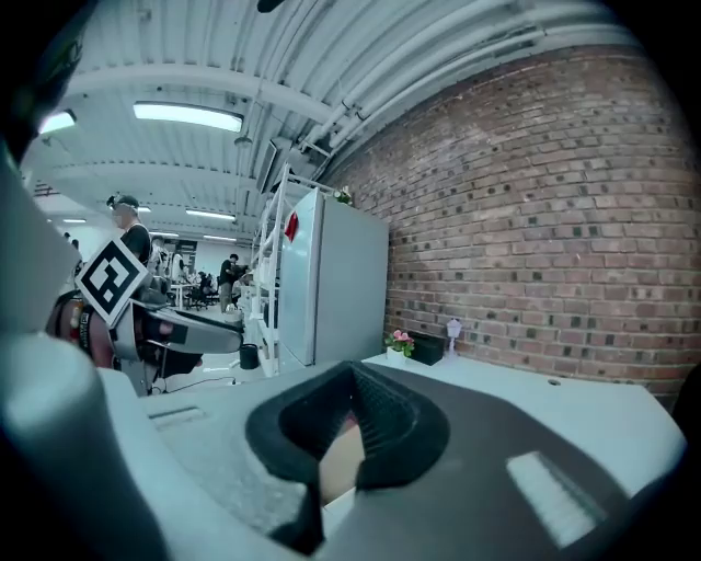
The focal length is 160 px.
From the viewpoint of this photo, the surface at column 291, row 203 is 4.8 feet away.
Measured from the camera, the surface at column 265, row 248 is 5.6 feet away.
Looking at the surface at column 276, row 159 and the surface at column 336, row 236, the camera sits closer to the surface at column 336, row 236.
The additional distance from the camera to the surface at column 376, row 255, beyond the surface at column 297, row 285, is 0.6 feet.
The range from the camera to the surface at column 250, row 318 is 5.8 feet.
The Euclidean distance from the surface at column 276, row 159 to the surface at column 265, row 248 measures 4.0 feet.
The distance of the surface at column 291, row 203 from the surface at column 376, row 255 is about 3.4 feet.
